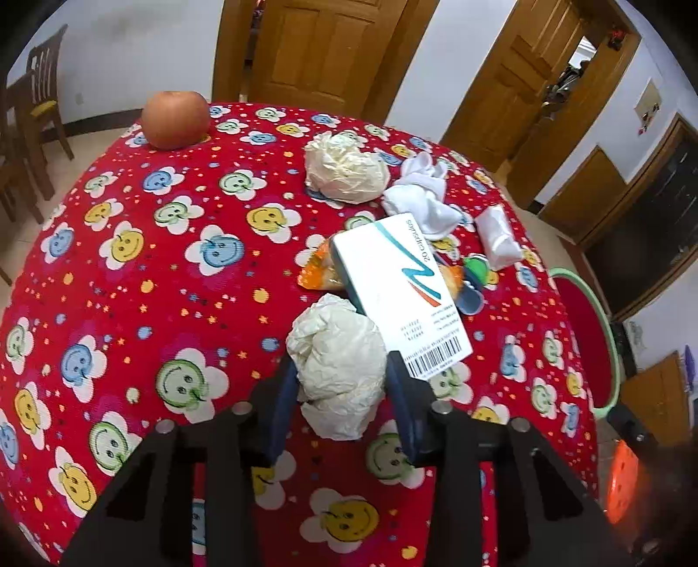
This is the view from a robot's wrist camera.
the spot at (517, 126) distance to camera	150.8 cm.
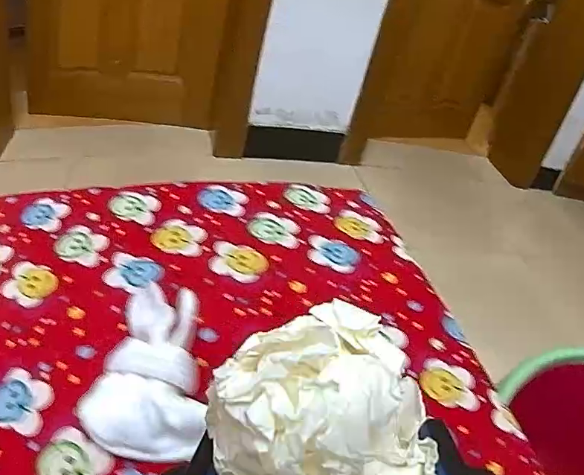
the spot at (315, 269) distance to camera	32.7 cm.
